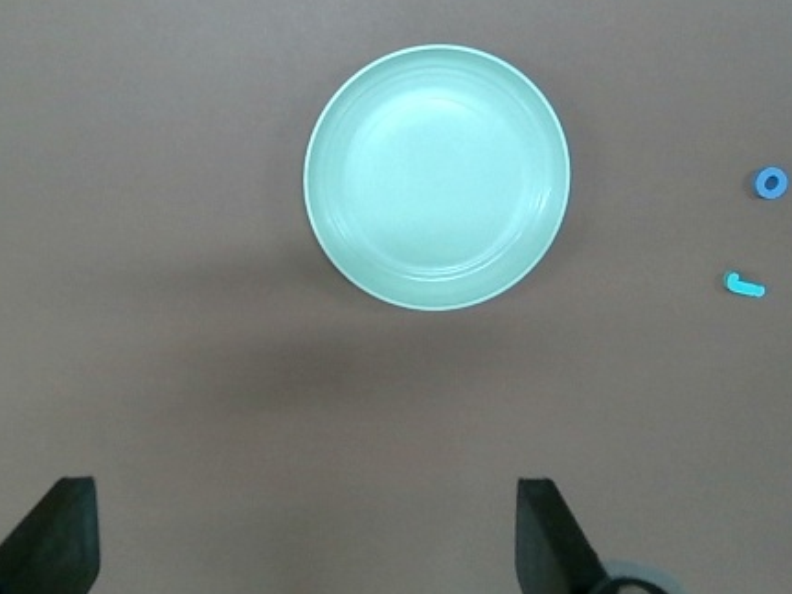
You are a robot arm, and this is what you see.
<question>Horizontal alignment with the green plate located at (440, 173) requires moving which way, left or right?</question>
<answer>Right!</answer>
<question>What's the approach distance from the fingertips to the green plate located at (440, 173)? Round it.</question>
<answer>15 in.</answer>
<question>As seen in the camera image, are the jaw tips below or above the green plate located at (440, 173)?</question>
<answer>Below.</answer>
